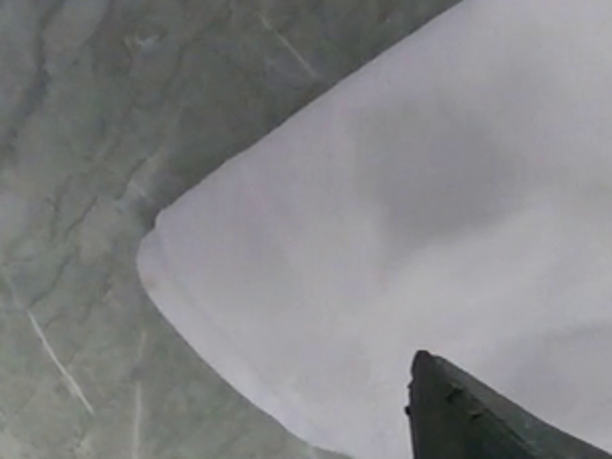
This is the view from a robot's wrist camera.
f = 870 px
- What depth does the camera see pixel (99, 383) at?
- 20.2 cm
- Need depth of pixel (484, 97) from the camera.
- 16.4 cm
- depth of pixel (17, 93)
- 17.0 cm
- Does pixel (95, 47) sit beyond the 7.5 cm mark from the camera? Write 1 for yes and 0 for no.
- 1
